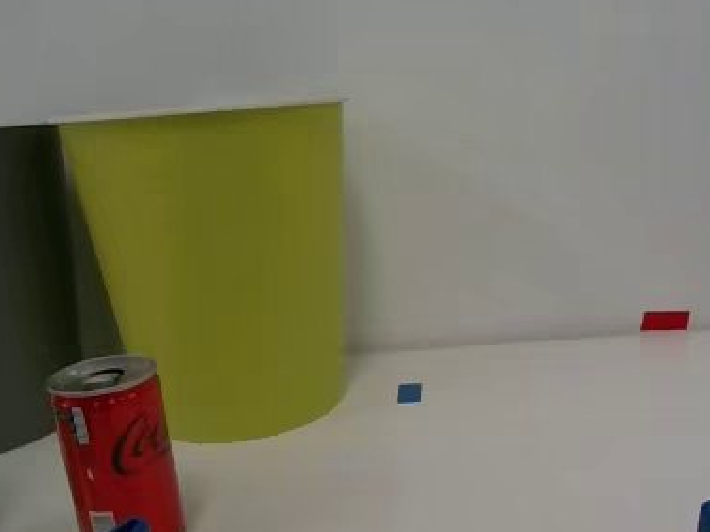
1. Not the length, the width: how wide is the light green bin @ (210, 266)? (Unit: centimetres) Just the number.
17.1
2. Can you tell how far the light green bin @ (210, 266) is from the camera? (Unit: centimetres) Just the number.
48.3
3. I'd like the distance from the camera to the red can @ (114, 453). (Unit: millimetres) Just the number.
361
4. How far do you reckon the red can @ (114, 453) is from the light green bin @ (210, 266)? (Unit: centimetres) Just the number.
15.8
